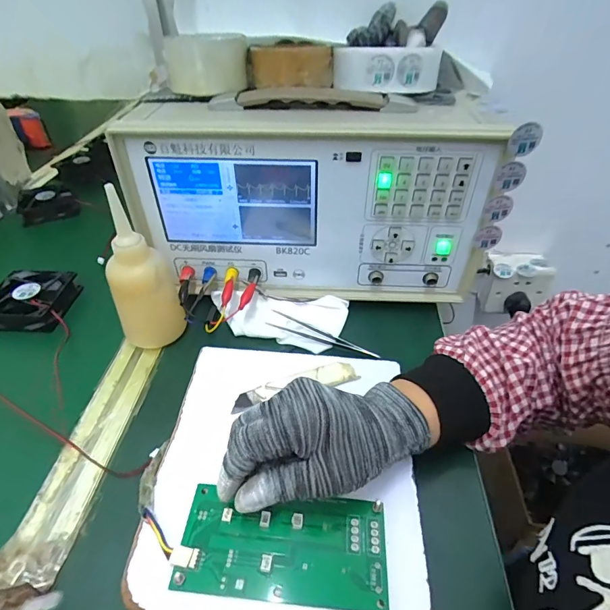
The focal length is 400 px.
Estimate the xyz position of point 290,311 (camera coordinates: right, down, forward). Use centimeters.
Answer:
(-1.6, 0.7, 43.3)

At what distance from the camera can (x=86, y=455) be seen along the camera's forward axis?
1.063 feet

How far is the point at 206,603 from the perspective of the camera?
240 mm

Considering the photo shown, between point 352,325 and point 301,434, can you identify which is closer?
point 301,434

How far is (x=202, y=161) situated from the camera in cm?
36.2

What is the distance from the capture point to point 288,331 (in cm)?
41.8

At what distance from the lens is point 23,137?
2.613ft

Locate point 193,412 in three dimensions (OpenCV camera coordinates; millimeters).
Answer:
(-95, 91, 335)

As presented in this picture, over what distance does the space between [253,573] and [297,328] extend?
22.4 cm

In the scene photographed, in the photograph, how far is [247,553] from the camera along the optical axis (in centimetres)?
25.8

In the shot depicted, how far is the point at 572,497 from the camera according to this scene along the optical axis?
82.3 centimetres

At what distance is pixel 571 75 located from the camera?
1.268 feet

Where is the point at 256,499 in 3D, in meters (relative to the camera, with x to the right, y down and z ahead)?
(-0.031, 0.123, 0.250)

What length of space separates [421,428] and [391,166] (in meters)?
0.222

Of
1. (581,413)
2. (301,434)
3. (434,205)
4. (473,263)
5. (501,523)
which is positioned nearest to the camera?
(301,434)

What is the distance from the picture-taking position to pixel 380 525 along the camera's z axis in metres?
0.273

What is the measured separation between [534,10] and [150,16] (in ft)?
1.253

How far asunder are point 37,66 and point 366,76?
41.9 centimetres

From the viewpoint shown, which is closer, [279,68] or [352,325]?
[279,68]

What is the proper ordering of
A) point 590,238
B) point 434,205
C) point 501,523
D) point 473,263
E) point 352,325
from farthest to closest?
point 501,523 > point 590,238 > point 352,325 > point 473,263 > point 434,205

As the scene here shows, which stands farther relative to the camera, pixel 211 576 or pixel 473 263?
pixel 473 263

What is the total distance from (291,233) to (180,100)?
8.43 inches

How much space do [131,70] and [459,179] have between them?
1.377 ft
